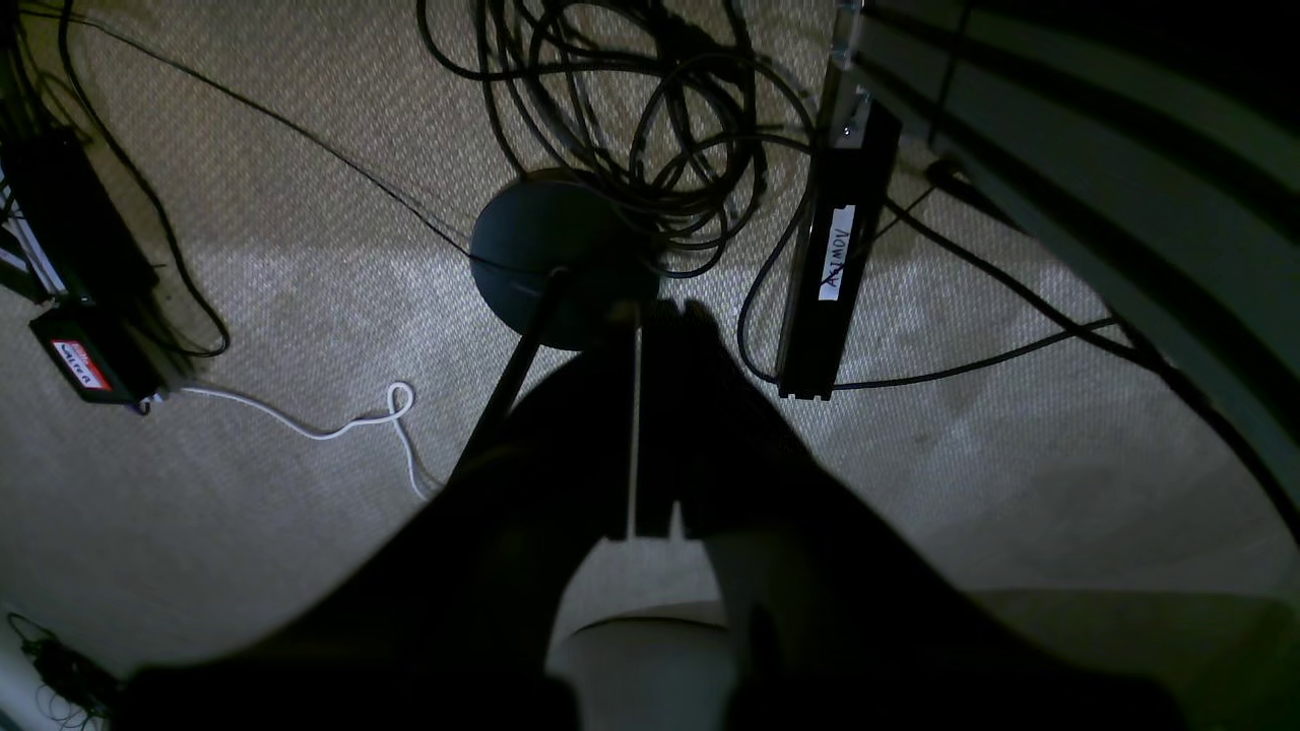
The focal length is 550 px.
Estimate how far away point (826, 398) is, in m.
0.742
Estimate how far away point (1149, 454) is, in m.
0.745
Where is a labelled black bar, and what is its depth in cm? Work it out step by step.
Location: (834, 254)
Opposite edges: (800, 240), (865, 258)
Size in the image = √((865 - 800)² + (258 - 240)²) = 67 px
True size ≈ 7.6 cm
Distance = focal length × true size / size in the image = 550 × 7.6 / 67 = 62.4 cm
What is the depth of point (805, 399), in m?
0.742
